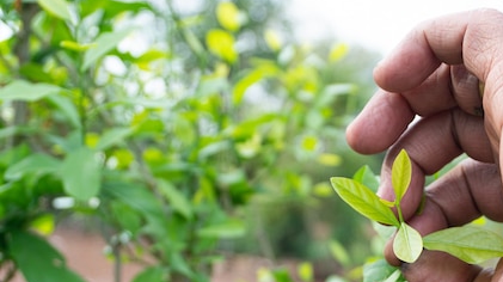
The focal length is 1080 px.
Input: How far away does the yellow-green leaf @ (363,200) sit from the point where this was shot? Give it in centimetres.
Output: 29.2 centimetres.
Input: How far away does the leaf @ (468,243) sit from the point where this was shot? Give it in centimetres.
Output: 29.4 centimetres.
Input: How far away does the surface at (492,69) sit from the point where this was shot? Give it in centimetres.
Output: 29.3 centimetres.
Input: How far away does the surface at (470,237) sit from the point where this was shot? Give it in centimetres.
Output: 29.5 centimetres.
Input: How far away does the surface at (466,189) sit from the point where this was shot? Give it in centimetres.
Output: 34.6 centimetres.
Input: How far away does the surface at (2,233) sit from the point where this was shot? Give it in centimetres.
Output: 38.2 centimetres.
